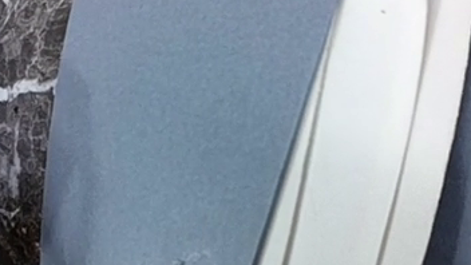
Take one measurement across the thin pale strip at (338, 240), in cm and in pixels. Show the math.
Physical size ≈ 1.8 cm
Edges: (295, 231), (379, 250)
Apparent size = √((379 − 295)² + (250 − 231)²) = 86 px
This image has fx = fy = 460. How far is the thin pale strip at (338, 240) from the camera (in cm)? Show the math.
Depth = focal length × physical size ÷ apparent size = 460 × 1.8 ÷ 86 = 9.6 cm
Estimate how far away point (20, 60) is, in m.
0.15
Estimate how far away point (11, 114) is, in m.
0.15
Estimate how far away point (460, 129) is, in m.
0.08
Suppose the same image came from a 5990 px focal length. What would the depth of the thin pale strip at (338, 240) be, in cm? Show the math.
Depth = focal length × physical size ÷ apparent size = 5990 × 1.8 ÷ 86 = 125.4 cm
